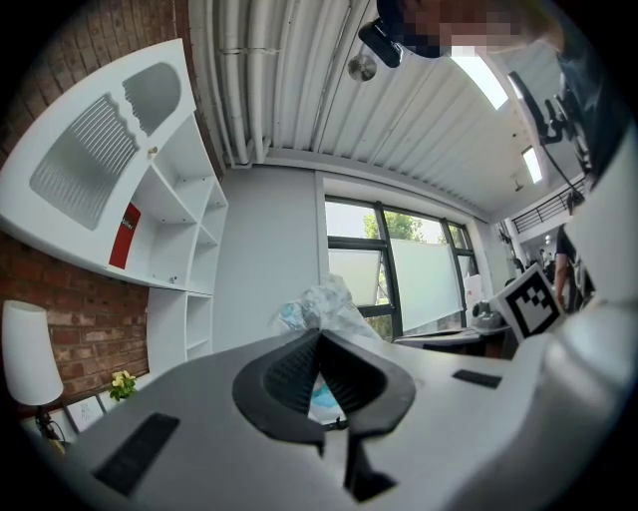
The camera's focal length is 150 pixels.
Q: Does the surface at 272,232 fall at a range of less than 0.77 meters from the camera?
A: Nope.
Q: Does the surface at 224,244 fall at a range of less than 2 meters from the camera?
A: Yep.
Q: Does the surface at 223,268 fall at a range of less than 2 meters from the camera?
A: Yep.
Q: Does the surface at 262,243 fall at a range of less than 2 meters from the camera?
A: Yep.
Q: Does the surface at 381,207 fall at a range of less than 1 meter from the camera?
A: Nope.
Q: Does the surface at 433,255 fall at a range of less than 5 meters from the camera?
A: Yep.
